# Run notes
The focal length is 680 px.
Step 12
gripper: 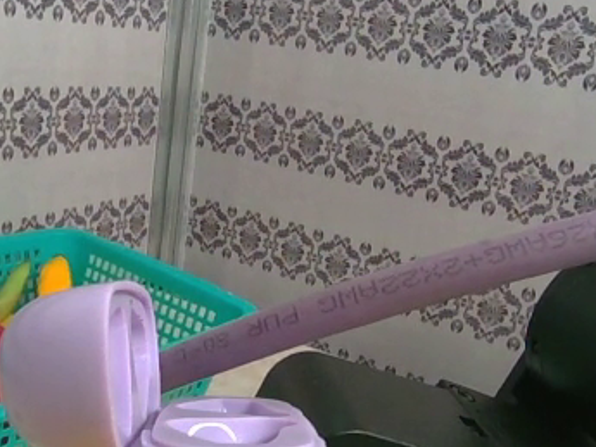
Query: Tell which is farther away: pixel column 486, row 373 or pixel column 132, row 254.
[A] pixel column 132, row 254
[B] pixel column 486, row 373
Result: B
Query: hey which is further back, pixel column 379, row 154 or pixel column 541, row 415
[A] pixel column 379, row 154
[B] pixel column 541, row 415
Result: A
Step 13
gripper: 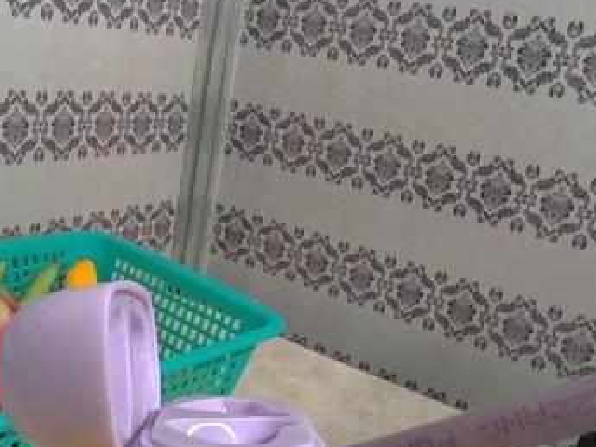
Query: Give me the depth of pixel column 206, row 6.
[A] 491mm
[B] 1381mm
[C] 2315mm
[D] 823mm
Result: D
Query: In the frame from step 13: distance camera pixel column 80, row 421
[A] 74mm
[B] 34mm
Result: A
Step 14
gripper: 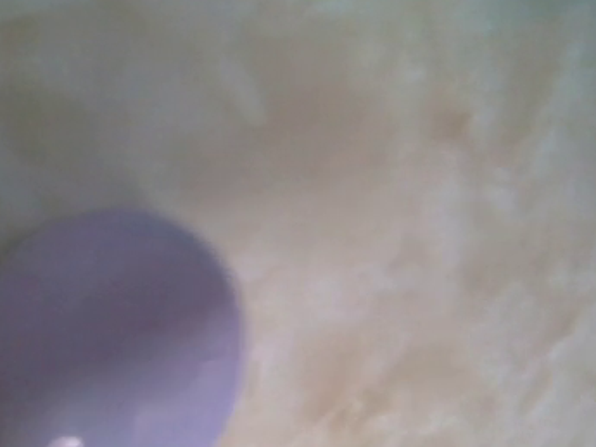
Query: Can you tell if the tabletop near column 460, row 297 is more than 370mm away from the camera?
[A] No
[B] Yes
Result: A
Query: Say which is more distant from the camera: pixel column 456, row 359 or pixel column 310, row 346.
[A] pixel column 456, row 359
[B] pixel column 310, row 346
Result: A
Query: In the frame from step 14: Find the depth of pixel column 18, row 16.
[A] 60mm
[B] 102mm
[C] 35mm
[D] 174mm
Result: B
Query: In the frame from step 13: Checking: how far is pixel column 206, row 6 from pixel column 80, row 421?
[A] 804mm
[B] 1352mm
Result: A
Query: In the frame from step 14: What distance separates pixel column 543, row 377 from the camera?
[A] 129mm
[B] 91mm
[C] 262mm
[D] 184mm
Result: C
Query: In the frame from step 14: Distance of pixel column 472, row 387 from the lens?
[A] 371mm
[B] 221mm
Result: B
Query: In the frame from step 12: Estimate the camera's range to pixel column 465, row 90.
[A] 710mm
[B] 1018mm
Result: A
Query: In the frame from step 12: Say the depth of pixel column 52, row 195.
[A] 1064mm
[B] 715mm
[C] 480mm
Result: B
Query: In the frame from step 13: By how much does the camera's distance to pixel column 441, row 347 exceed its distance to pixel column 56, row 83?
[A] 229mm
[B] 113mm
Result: B
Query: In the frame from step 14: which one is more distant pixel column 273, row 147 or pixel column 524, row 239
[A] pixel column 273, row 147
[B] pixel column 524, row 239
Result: B
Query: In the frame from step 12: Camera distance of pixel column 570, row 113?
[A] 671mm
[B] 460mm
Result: A
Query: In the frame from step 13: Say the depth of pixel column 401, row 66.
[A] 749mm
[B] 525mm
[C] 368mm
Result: A
